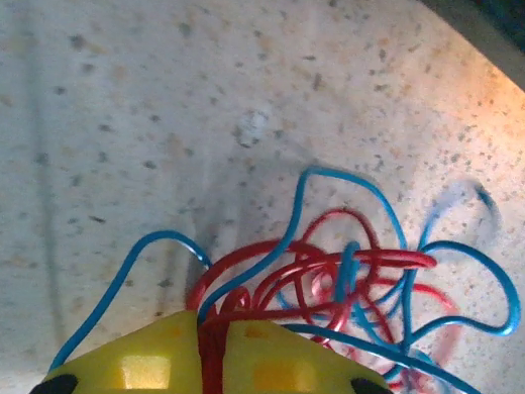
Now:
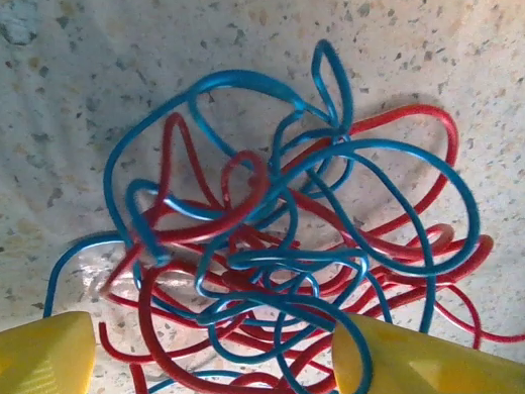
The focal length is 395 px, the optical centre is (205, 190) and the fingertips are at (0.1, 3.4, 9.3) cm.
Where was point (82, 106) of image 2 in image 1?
[264, 202]
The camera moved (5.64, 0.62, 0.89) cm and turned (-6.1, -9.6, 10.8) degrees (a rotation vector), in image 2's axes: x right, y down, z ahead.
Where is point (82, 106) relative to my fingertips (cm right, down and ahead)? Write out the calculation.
In image 1: (264, 202)
Lens distortion: small
With the camera's turn undone = (264, 202) rotated by (6.1, 9.6, -10.8) degrees = (331, 141)
Disparity in x = 331 - 82 = 249 px
Pixels from centre = 331 - 205 = 126 px
Depth = (focal length · move right - pixels from centre · move ahead) / disparity = (395 · 5.64 - 126 · 0.89) / 249 = (2227.8 - 112.14) / 249 = 2115.66 / 249 = 8.5 cm
Right of the camera = (x - centre x) · depth / focal length = (82 - 205) · 8.5 / 395 = -2.6 cm
Down from the camera = (y - centre y) · depth / focal length = (106 - 190) · 8.5 / 395 = -1.8 cm
Offset = (right, down, depth) - fingertips = (-2.6, -1.8, 8.5) - (0.1, 3.4, 9.3) = (-2.7, -5.2, -0.8) cm
Between the fingers? no
